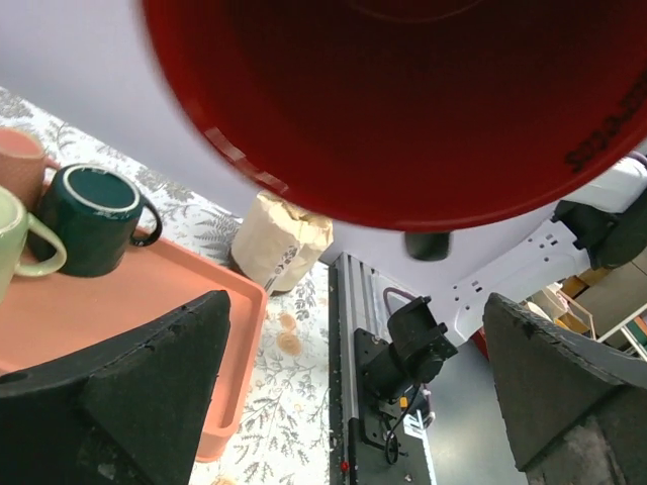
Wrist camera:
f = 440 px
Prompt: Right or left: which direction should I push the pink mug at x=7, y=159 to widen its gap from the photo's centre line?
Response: left

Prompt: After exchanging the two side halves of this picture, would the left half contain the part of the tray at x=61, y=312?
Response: no

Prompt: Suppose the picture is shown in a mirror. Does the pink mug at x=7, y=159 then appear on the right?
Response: yes

